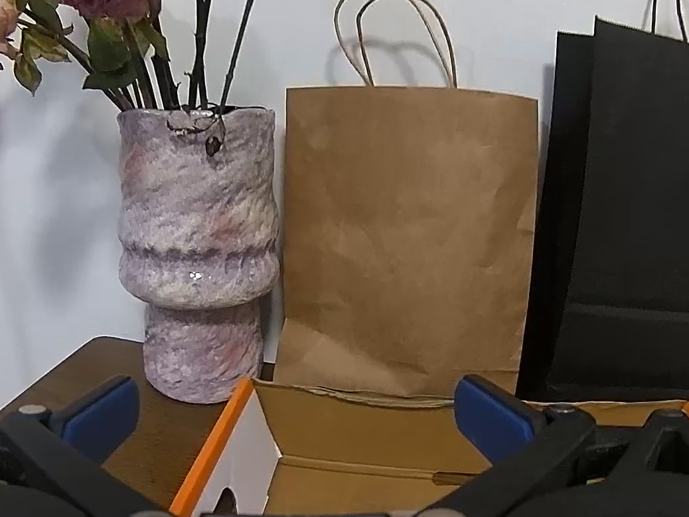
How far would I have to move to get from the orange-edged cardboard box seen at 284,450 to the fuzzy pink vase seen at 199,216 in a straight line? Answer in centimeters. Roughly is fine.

18 cm

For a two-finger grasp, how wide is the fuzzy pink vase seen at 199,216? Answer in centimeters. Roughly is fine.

12 cm

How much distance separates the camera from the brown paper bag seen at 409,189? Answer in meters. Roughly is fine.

0.37 m

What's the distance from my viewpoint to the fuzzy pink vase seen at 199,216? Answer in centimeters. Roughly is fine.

35 cm

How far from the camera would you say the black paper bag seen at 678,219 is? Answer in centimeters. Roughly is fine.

28 cm

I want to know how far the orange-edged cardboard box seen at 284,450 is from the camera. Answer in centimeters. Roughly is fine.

33 cm

